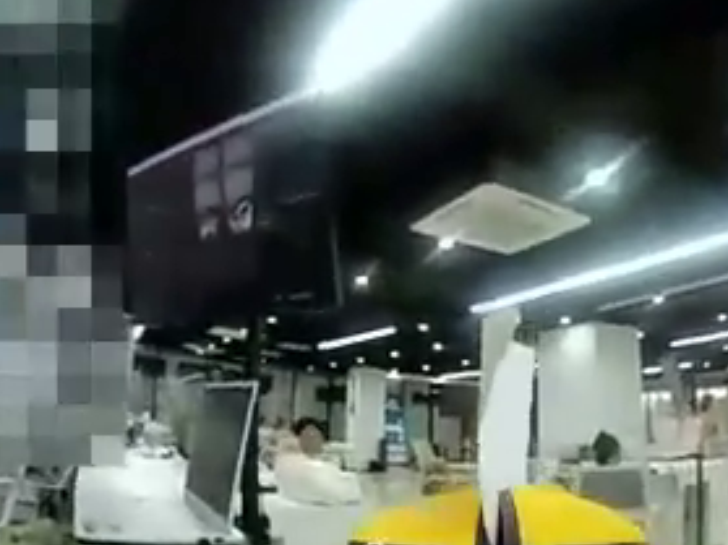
In this picture, how far from the camera is the surface at (157,95) (feet)? -> 10.1
I'd like the distance from the camera to the surface at (525,35). Report lengths in feet. -> 7.8
Please give distance of the surface at (157,95) from the surface at (397,58). Report lengths in feet. -> 4.9
Compare the depth of the surface at (484,241) and the surface at (364,455); which is closer to the camera? -> surface at (484,241)
Taking depth into account, what's the distance between the surface at (364,455) and the surface at (484,241) (feet)? -> 8.4
